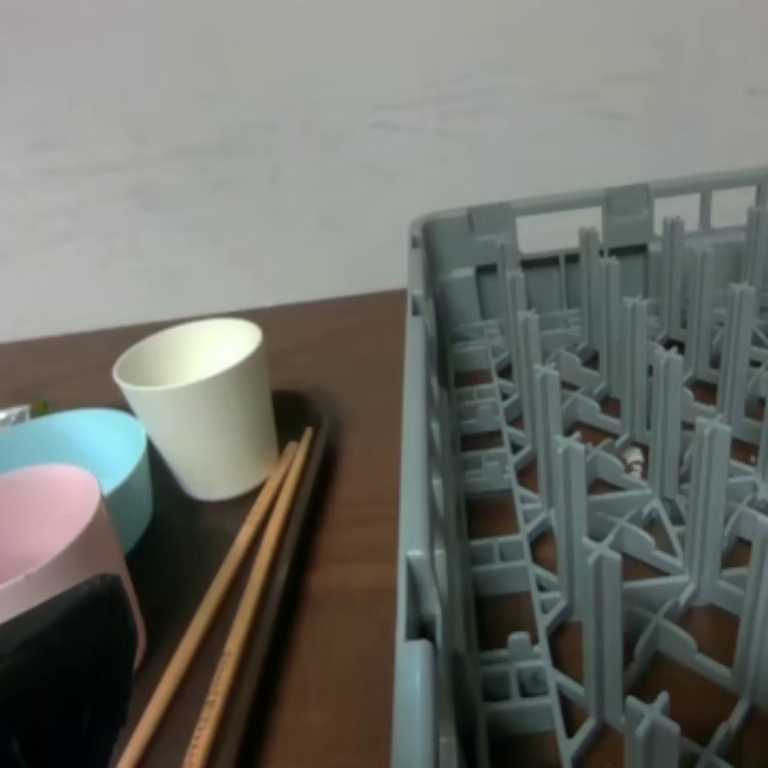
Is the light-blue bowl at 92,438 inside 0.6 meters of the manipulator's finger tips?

Yes.

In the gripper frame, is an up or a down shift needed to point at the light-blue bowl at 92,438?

Down.

